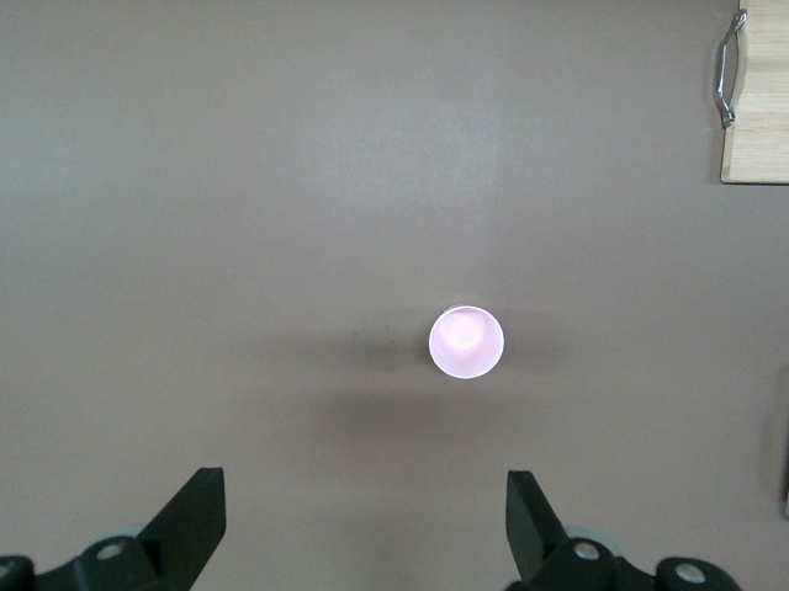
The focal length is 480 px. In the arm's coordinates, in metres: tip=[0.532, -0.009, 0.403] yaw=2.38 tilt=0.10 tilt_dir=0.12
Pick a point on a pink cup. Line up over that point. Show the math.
Pink cup: pixel (466, 337)
Where the gripper would land: (411, 296)
Gap right in the image ≈ 0.064 m
Gap up in the image ≈ -0.047 m
Image right, in the arm's axes = (cos(yaw), sin(yaw)) = (cos(2.38), sin(2.38)) = (-0.724, 0.690)
Image up, in the arm's axes = (-sin(yaw), cos(yaw)) = (-0.690, -0.724)
Move = gap right · image right + gap up · image up = 0.064 · (-0.724, 0.690) + (-0.047) · (-0.690, -0.724) = (-0.014, 0.078) m
New position = tip + move = (0.532, -0.009) + (-0.014, 0.078) = (0.518, 0.069) m
Distance to move = √((-0.014)² + 0.078²) = 0.079 m
Lined up already (within 0.02 m)? 0.079 ≥ 0.02, so no
